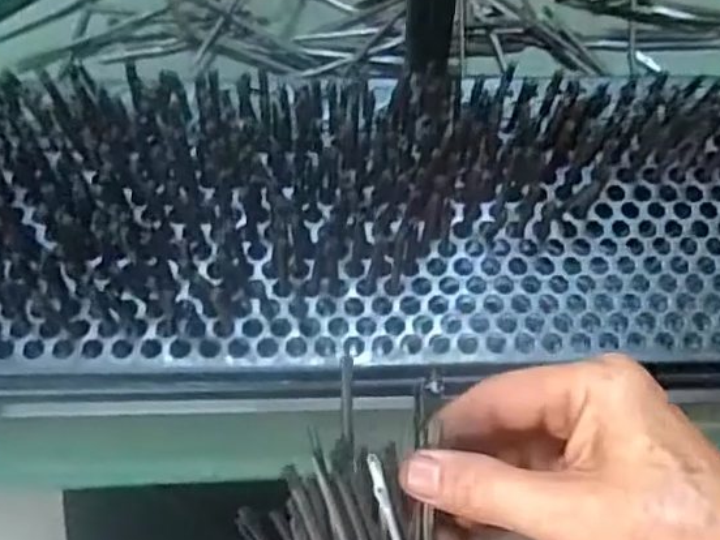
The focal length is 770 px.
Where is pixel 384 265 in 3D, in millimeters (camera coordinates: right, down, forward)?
(11, -1, 329)

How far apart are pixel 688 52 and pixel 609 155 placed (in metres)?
0.176

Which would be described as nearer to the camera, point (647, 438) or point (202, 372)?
point (647, 438)

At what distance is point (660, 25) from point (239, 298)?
32.8cm

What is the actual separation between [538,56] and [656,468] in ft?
1.014

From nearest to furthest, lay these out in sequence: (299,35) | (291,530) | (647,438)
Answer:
(647,438), (291,530), (299,35)

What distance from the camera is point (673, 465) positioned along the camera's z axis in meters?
0.224

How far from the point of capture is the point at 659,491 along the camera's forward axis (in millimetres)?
221

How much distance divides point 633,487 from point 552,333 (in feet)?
0.322

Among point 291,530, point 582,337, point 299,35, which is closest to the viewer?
point 291,530

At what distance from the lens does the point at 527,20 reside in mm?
478

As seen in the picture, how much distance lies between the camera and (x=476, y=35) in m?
0.471

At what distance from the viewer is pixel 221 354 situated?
316 millimetres

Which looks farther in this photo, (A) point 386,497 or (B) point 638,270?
(B) point 638,270

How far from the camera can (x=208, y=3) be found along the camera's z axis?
489mm

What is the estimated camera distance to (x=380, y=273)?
1.075 feet

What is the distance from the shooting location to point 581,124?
1.135 feet

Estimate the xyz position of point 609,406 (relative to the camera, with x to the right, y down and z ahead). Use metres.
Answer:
(0.080, 0.043, 0.236)

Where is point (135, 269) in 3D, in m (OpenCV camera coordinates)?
(-0.093, 0.000, 0.327)

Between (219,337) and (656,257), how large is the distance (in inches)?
7.46

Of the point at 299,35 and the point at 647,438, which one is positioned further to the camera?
the point at 299,35

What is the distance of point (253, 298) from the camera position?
0.323 metres

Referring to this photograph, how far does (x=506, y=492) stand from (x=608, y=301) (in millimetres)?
114
